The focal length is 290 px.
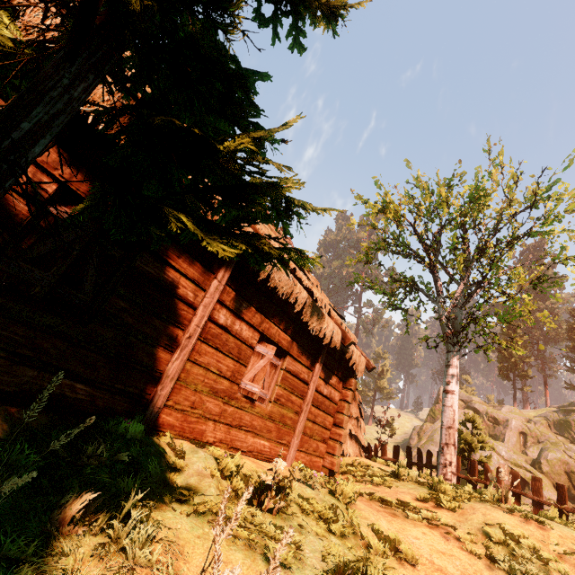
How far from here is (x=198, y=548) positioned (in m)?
2.59

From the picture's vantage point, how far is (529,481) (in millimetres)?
23609

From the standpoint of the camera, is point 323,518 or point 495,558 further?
point 495,558

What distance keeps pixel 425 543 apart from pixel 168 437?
14.6 ft

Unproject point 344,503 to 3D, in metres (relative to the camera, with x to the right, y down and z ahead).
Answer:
(0.93, 3.52, 4.68)

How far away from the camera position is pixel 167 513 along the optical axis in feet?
9.31

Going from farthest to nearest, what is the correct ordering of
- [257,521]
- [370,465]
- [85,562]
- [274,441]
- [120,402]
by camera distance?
[370,465], [274,441], [120,402], [257,521], [85,562]

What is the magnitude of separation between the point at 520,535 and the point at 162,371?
688 centimetres

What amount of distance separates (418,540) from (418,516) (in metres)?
0.80

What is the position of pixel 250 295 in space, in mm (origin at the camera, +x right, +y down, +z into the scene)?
(-744, 152, 5734)

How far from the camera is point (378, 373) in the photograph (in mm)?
60750

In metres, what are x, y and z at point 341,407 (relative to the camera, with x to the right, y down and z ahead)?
(1.62, 3.58, 8.57)

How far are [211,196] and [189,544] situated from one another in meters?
3.02

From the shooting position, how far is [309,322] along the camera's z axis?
22.3 feet

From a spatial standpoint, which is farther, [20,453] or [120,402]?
[120,402]

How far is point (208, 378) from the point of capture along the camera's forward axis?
16.3 ft

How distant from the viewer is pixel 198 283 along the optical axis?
4.77 meters

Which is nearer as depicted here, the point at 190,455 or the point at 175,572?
the point at 175,572

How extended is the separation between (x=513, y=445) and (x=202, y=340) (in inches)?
1682

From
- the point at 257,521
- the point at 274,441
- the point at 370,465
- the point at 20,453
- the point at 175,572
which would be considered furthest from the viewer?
the point at 370,465

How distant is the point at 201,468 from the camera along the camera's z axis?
391 centimetres

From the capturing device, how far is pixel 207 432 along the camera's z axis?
16.2ft

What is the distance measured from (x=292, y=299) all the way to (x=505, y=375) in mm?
50961
